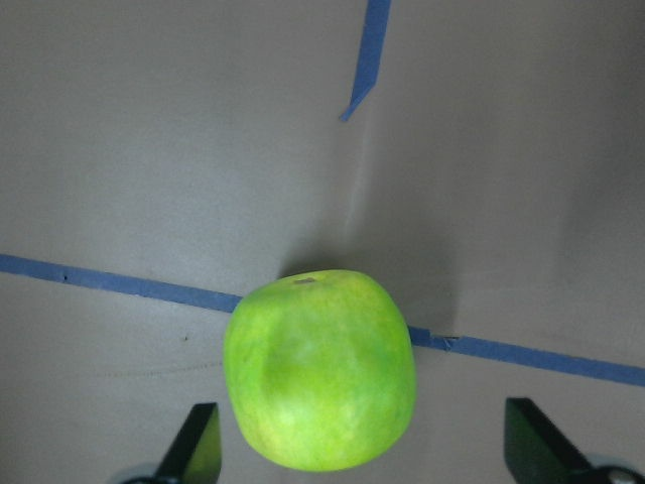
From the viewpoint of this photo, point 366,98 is 211 mm away.
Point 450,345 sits 235 mm from the camera.
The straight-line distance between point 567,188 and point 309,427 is 154 mm.
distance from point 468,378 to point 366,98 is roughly 147 mm
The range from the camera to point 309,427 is 169 mm.
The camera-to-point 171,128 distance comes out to 222 mm.
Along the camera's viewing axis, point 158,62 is 215 mm out.
